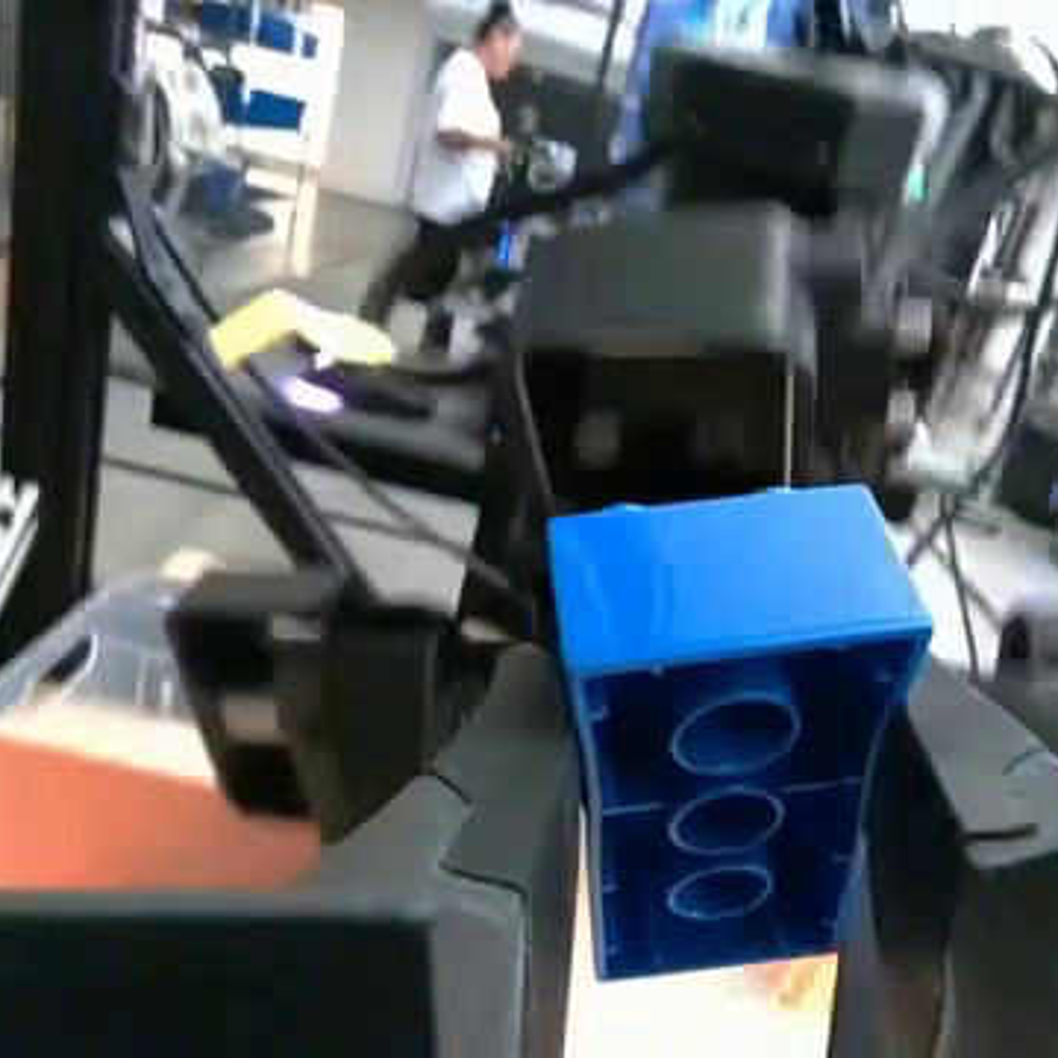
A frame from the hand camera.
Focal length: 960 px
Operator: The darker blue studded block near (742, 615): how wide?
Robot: Close to 2.8 cm.
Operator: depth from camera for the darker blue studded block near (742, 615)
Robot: It's about 8.0 cm away.
